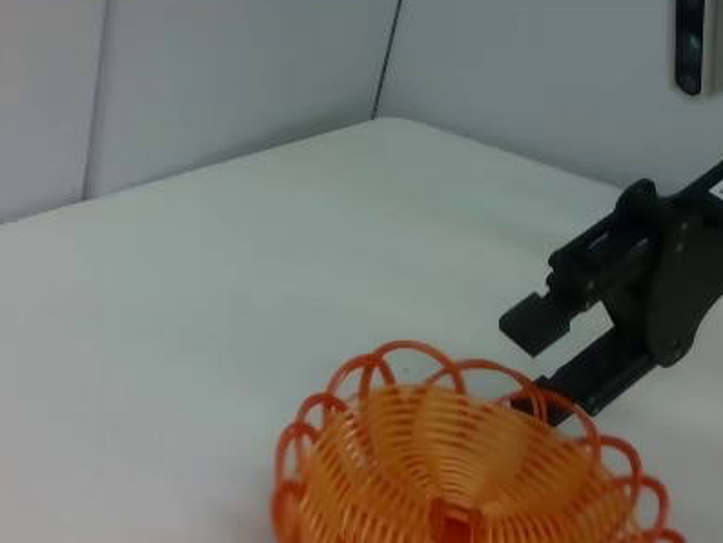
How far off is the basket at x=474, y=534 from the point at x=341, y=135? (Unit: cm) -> 51.2
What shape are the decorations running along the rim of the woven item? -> Rounded, petal-like loops
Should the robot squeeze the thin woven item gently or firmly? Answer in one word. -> Gently
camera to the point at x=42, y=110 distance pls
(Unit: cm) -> 55.7
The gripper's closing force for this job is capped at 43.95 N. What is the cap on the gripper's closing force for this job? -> The closing force is capped at 43.95 N.
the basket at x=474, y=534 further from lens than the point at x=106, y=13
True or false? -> False.
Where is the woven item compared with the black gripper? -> The woven item is next to the black gripper, with one of the gripper's fingers just behind its rim.
